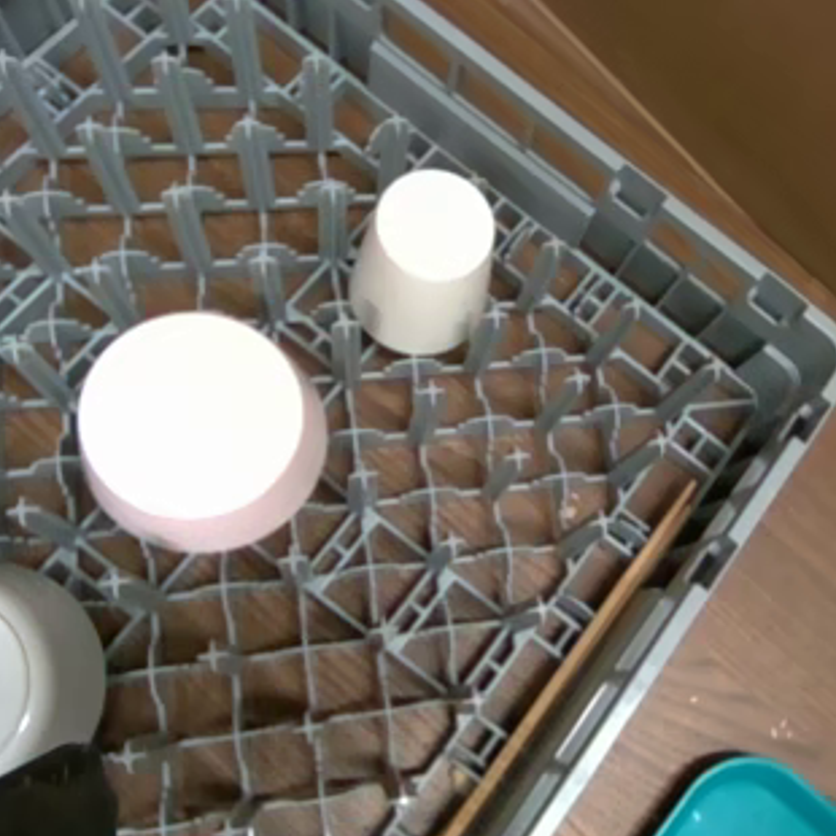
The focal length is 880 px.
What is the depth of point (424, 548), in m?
0.489
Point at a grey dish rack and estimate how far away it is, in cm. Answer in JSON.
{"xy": [117, 157], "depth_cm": 48.1}
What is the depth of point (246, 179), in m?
0.497
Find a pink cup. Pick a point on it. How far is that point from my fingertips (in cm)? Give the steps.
Where the fingertips would meet: at (527, 795), depth ≈ 9.5 cm
Pink cup: at (200, 411), depth ≈ 40.0 cm
Forward = object depth − fingertip depth = 40.0 − 9.5 = 30.5 cm
Right of the fingertips ≈ -15.2 cm
Down from the fingertips ≈ -6.8 cm
Distance = √(forward² + right² + down²) = √(30.5² + (-15.2)² + (-6.8)²) = 34.7 cm
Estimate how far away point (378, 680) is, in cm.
46.8
